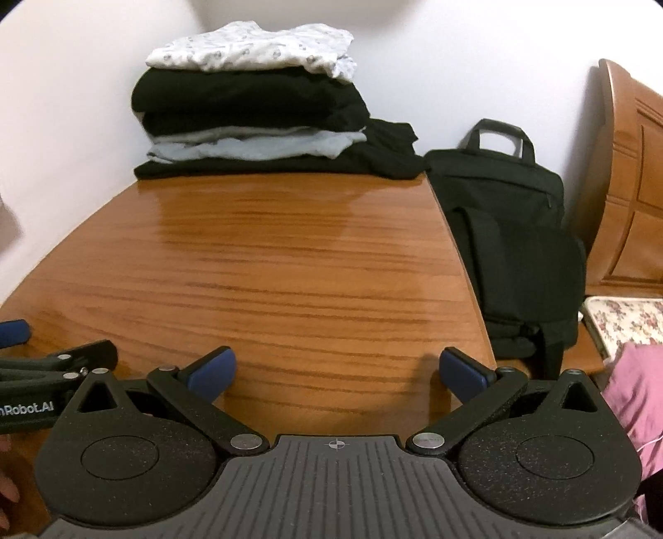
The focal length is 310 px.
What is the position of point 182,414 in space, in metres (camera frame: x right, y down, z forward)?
(-0.040, 0.034, 0.067)

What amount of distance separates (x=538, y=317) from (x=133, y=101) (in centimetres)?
74.3

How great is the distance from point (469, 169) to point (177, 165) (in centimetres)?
54.9

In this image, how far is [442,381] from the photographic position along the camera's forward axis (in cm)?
13.8

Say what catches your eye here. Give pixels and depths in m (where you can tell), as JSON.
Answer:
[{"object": "white patterned garment", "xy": [253, 50], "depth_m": 0.294}, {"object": "black garment", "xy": [390, 149], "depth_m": 0.386}, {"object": "black bag", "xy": [510, 232], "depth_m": 0.508}, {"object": "floral-print cushion", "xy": [626, 319]}]

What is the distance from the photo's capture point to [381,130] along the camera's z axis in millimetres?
431

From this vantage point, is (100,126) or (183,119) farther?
(183,119)

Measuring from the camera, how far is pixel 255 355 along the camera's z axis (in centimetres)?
16.2

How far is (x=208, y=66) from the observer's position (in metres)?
0.314

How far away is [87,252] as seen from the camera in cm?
24.1

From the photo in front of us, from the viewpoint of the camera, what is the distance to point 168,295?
7.78 inches

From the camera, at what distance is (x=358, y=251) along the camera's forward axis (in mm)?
239

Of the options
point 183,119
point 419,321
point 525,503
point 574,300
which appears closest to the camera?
point 525,503

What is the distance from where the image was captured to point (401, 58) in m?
0.521

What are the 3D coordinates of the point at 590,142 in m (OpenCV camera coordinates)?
(0.639, -0.356, 0.546)

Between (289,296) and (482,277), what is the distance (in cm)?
39.4

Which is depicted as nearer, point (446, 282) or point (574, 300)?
point (446, 282)

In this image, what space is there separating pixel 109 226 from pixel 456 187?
60.4 centimetres
